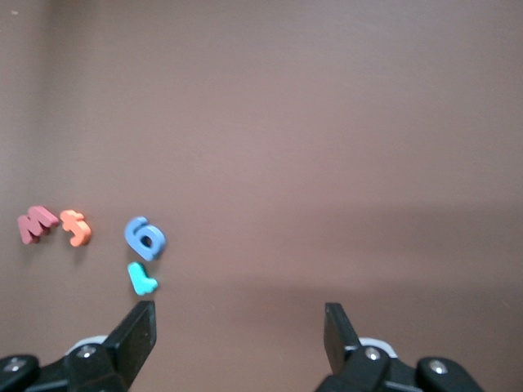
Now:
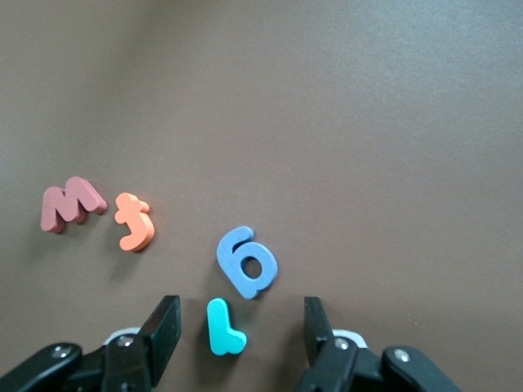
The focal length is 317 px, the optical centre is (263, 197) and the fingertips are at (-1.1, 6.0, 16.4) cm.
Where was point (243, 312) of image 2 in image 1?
[151, 267]
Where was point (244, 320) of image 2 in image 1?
[153, 272]
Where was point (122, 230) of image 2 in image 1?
[69, 234]
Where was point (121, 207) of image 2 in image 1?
[64, 220]
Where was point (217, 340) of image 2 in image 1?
[137, 286]
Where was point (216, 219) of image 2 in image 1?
[124, 214]
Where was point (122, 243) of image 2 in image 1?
[72, 242]
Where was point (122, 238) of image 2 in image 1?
[71, 239]
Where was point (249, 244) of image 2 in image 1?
[143, 228]
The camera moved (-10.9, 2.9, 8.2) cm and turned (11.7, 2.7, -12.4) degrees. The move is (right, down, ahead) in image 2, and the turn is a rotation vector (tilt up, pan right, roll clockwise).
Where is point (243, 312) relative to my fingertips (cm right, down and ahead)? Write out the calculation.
Match in image 1: (151, 267)
Lens distortion: small
Corrected for the turn = (151, 267) rotated by (-11.7, -2.7, 12.4) degrees = (106, 310)
Parallax in x = 106 - 243 = -137 px
Pixels from centre = 106 - 263 = -157 px
Depth = (focal length · move right - pixels from centre · move ahead) / parallax = (317 · (-10.9) - (-157) · 8.2) / (-137) = (-3455.3 - (-1287.4)) / (-137) = -2167.9 / (-137) = 15.8 cm
Right of the camera = (x - centre x) · depth / focal length = (243 - 263) · 15.8 / 317 = -1.0 cm
Down from the camera = (y - centre y) · depth / focal length = (312 - 197) · 15.8 / 317 = 5.7 cm
From the fingertips = (right, down, depth) - fingertips = (-1.0, 5.7, 15.8) - (-1.1, 6.0, 16.4) = (0.1, -0.3, -0.6) cm
Would the fingertips close on that exact spot? yes
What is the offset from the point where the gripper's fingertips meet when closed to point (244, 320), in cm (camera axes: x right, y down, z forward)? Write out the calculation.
Match in image 1: (153, 272)
Lens distortion: small
Corrected for the turn = (153, 272) rotated by (-11.7, -2.7, 12.4) degrees = (106, 316)
Parallax in x = 106 - 244 = -138 px
Pixels from centre = 106 - 263 = -157 px
Depth = (focal length · move right - pixels from centre · move ahead) / parallax = (317 · (-10.9) - (-157) · 8.2) / (-138) = (-3455.3 - (-1287.4)) / (-138) = -2167.9 / (-138) = 15.7 cm
Right of the camera = (x - centre x) · depth / focal length = (244 - 263) · 15.7 / 317 = -0.9 cm
Down from the camera = (y - centre y) · depth / focal length = (320 - 197) · 15.7 / 317 = 6.1 cm
From the fingertips = (right, down, depth) - fingertips = (-0.9, 6.1, 15.7) - (-1.1, 6.0, 16.4) = (0.2, 0.1, -0.7) cm
Would the fingertips close on that exact spot? yes
